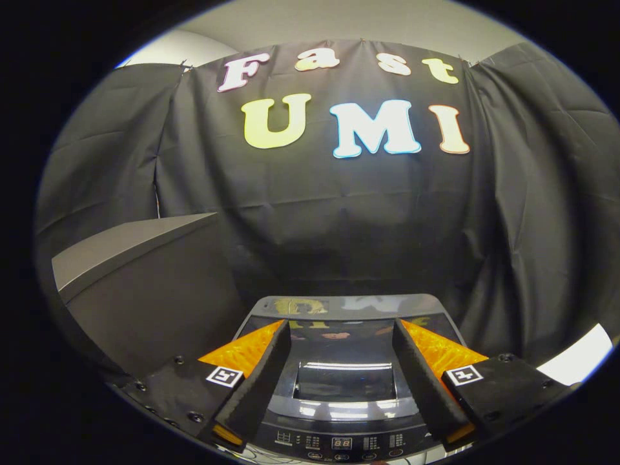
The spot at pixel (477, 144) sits 53.0 centimeters from the camera.
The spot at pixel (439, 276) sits 65.3 centimeters from the camera.
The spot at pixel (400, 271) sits 68.2 centimeters from the camera.
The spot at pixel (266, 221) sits 75.4 centimeters from the camera.
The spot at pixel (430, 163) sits 60.1 centimeters from the camera.
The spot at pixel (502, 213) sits 48.3 centimeters from the camera.
